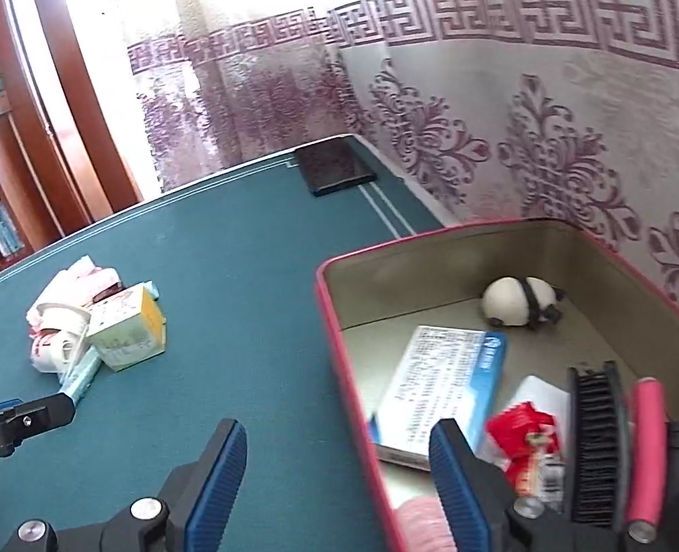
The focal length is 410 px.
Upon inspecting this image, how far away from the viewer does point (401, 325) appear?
0.264 metres

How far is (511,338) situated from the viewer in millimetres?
241

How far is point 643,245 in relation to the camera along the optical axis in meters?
0.180

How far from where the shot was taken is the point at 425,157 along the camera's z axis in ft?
1.132

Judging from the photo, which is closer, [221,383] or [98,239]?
[221,383]

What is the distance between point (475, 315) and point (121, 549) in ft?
0.802

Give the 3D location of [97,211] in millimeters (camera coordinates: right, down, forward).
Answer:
(-990, -288, 1481)

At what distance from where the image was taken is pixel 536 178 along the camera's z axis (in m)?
0.256

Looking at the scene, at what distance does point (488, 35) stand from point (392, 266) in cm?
17.7

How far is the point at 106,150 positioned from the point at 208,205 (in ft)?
6.930

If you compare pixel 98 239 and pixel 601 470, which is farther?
pixel 98 239

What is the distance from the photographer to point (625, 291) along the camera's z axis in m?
0.205

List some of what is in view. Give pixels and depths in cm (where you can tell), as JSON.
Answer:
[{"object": "panda toy", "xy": [519, 302], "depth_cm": 23.6}, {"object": "red packet", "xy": [529, 445], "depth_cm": 15.3}, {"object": "black comb", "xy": [596, 435], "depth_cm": 13.5}, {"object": "red tin", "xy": [365, 402]}, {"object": "blue-white box", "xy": [445, 385], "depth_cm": 19.1}]

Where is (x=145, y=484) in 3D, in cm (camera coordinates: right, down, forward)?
(-12.0, 12.4, 20.9)

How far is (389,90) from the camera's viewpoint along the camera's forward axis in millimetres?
399

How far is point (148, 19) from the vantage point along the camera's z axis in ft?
1.611

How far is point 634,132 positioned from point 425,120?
18.5cm

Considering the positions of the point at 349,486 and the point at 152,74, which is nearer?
the point at 349,486
